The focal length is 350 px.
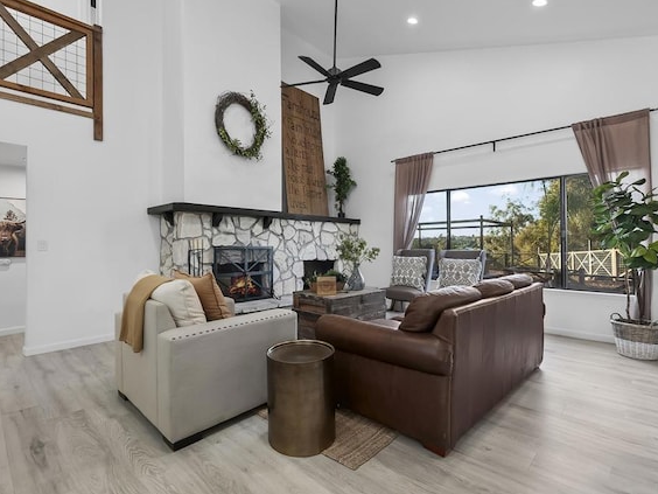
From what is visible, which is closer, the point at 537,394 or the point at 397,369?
the point at 397,369

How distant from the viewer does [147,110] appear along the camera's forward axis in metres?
4.42

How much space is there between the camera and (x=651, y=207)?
3396mm

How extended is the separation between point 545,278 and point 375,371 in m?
3.65

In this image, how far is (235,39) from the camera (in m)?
4.65

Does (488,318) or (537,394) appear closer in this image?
(488,318)

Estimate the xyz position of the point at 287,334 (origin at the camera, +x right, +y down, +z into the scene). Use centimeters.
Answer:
(-29, 61, 241)

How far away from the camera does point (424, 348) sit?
6.01ft

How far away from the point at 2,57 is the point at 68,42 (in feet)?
2.10

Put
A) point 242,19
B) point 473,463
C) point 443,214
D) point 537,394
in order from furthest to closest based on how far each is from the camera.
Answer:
point 443,214
point 242,19
point 537,394
point 473,463

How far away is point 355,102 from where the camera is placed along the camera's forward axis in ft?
21.9

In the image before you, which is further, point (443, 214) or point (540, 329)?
point (443, 214)

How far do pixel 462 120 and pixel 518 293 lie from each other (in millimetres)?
3565

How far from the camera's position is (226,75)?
4563 mm

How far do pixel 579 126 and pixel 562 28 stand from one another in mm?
1117

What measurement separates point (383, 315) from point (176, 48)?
13.4 feet

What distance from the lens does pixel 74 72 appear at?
3914mm

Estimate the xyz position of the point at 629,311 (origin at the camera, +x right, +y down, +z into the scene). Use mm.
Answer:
(3290, 703, 3852)

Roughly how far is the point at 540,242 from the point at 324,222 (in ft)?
10.6

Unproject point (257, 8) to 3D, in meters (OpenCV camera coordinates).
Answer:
(-1.01, -3.35, 4.87)

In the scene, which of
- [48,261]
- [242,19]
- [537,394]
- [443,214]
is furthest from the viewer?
[443,214]

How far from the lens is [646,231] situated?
3.42 meters

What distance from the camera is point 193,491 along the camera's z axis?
5.22ft
